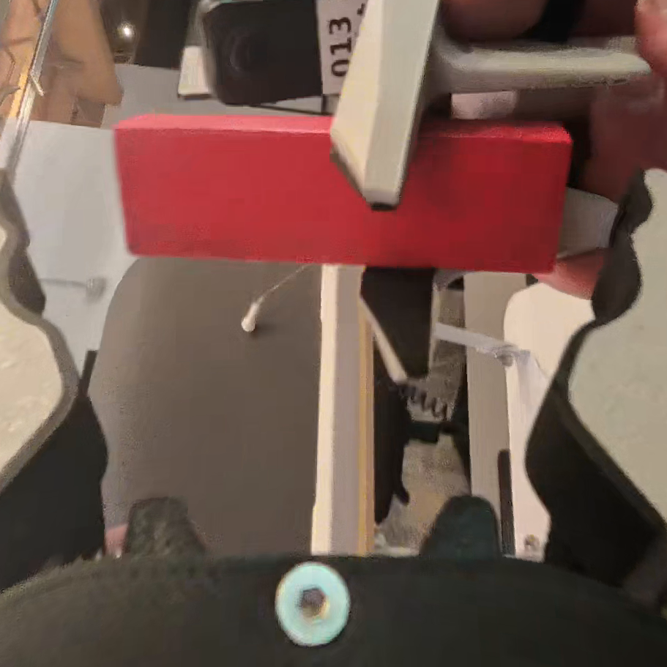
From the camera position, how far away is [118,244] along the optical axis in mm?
4608

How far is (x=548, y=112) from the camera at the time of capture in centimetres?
15.0

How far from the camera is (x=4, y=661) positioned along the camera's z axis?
0.173ft

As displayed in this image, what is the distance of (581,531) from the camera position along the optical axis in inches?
2.97

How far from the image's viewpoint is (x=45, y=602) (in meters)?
0.055

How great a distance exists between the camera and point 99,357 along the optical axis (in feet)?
2.062

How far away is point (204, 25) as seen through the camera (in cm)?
20.0
